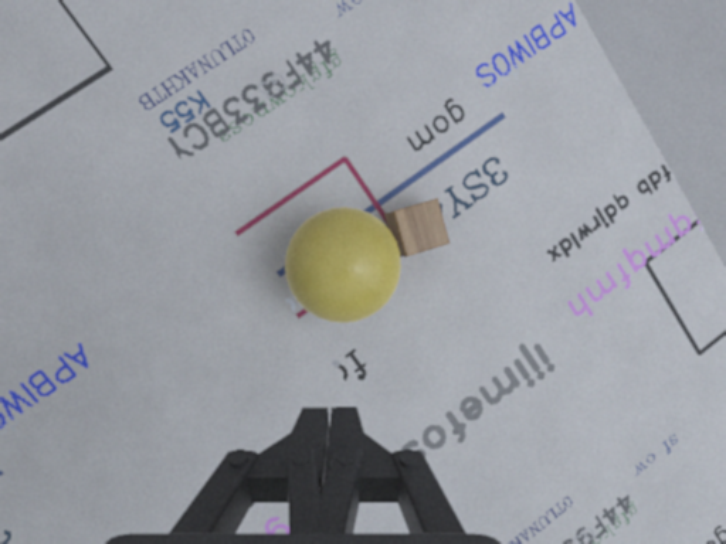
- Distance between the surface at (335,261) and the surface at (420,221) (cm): 6.9
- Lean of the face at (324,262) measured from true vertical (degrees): 66
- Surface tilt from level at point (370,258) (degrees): 22
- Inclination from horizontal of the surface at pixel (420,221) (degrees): 0
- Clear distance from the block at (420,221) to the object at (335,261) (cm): 0.5
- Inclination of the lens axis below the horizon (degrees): 80
